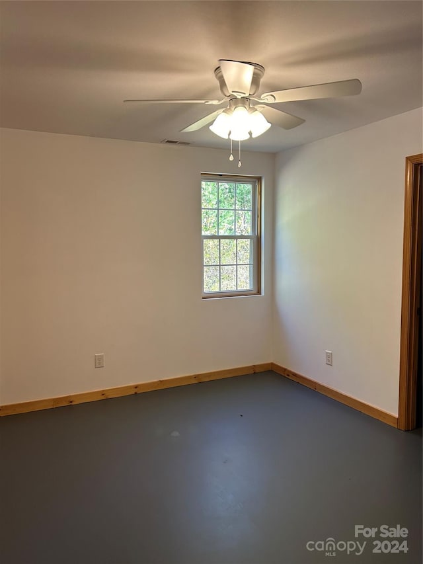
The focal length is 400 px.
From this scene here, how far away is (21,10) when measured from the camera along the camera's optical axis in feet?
5.17

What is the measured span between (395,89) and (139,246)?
2.43 meters

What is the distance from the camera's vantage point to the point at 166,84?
91.8 inches

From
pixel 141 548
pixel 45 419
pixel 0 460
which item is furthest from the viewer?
pixel 45 419

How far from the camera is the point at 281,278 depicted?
14.5ft

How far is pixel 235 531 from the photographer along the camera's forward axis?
2.00 metres

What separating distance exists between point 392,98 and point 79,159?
8.28 ft

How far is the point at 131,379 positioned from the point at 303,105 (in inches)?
111

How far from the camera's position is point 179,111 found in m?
2.77

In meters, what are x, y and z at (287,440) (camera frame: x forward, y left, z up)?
(2.92, -0.56, -1.17)

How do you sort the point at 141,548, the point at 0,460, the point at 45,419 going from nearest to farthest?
the point at 141,548
the point at 0,460
the point at 45,419

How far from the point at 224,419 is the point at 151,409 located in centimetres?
66

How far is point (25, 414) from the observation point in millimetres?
3398

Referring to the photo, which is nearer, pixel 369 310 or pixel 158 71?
pixel 158 71

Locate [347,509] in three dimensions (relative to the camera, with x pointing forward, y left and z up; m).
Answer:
(2.16, -0.74, -1.24)

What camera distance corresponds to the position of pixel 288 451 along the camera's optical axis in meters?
2.77

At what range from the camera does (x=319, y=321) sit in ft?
12.7

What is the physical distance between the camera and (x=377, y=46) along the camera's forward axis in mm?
1894

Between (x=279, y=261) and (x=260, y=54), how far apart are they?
8.81 feet

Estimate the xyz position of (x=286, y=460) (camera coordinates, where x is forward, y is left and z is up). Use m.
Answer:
(2.65, -0.50, -1.19)

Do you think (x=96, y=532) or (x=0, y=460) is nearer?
(x=96, y=532)

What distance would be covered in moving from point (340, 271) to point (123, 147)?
2.29m
